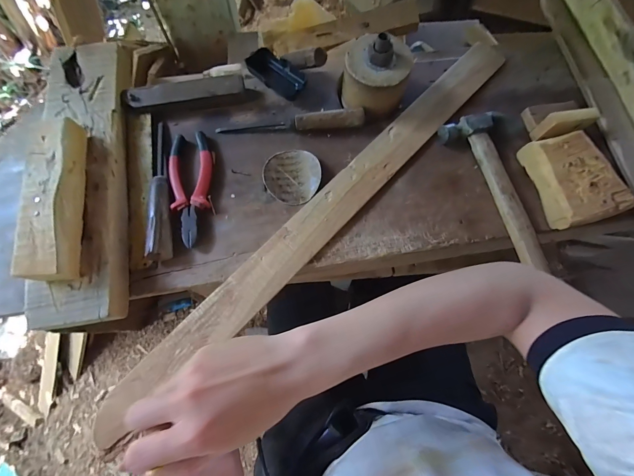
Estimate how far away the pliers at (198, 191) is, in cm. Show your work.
Edges: (195, 132), (195, 243)
Real span across the view ≈ 16.7 cm
Apparent span = 243 − 132 = 111 px
Focal length ≈ 290 px
Distance from the camera = focal length × real span ÷ apparent span = 290 × 16.7 ÷ 111 = 43.6 cm
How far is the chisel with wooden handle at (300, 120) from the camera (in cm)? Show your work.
Edges: (215, 129), (365, 119)
Real span across the view ≈ 23.9 cm
Apparent span = √((365 − 215)² + (129 − 119)²) = 150 px
Distance from the camera = focal length × real span ÷ apparent span = 290 × 23.9 ÷ 150 = 46.2 cm
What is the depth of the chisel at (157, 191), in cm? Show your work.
Edges: (159, 123), (158, 261)
Real span across the view ≈ 20.4 cm
Apparent span = √((159 − 158)² + (261 − 123)²) = 138 px
Distance from the camera = focal length × real span ÷ apparent span = 290 × 20.4 ÷ 138 = 42.9 cm
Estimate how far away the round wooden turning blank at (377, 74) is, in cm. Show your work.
Edges: (379, 33), (379, 117)
Real span across the view ≈ 12.9 cm
Apparent span = 117 − 33 = 84 px
Distance from the camera = focal length × real span ÷ apparent span = 290 × 12.9 ÷ 84 = 44.5 cm
